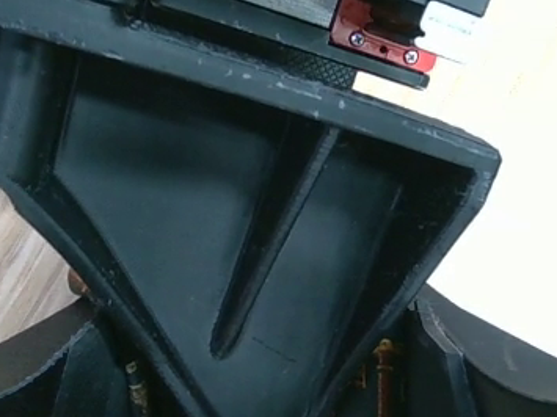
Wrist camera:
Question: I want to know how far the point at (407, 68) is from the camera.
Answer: About 9.4 cm.

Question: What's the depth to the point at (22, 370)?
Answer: I'd say 8.2 cm.

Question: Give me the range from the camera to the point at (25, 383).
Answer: Roughly 7.5 cm from the viewpoint.

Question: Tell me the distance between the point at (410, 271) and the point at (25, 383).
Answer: About 5.4 cm, straight-line.

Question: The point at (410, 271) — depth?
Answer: About 9.2 cm.

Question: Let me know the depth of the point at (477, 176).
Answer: About 8.2 cm.

